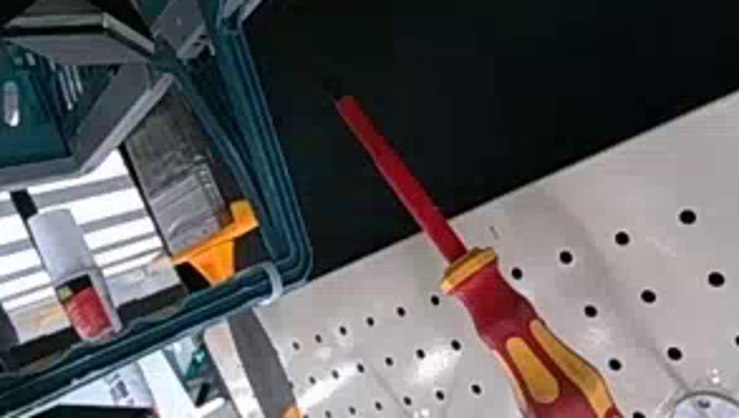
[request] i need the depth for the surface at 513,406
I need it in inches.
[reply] 12.3 inches
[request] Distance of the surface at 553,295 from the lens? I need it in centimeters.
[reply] 28.0 centimeters
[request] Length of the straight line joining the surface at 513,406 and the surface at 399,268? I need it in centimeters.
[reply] 10.8 centimeters
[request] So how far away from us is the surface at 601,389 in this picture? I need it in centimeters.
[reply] 19.6 centimeters
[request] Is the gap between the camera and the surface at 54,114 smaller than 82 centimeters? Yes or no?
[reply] yes
